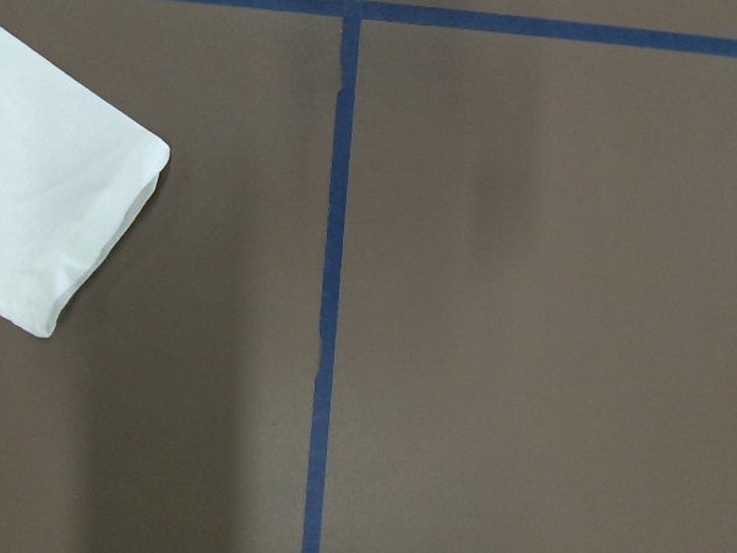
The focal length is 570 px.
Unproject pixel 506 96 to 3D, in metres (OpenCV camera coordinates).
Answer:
(0.077, -0.101, 0.316)

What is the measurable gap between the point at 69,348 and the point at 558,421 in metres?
0.28

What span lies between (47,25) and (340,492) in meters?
0.30

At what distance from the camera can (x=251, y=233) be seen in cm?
31.3

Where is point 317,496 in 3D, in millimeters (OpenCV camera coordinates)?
(-29, 125, 324)

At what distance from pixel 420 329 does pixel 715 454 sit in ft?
0.63

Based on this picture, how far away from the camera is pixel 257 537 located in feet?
1.06

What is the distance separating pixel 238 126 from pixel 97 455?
0.20 meters

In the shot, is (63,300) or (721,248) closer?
(63,300)

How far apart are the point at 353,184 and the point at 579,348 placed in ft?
0.53

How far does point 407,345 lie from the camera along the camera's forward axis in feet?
1.06

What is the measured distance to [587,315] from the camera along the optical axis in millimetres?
326

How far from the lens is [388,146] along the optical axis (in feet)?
1.03

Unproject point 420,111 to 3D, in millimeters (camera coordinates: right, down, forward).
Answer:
(29, -92, 314)

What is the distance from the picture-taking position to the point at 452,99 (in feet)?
1.03

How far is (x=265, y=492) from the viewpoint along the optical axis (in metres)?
0.32

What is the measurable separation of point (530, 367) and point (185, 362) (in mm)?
195

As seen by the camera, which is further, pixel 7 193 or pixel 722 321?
pixel 722 321

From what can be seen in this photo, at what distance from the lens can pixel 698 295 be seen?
0.33m

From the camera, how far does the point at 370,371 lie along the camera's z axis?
321 mm
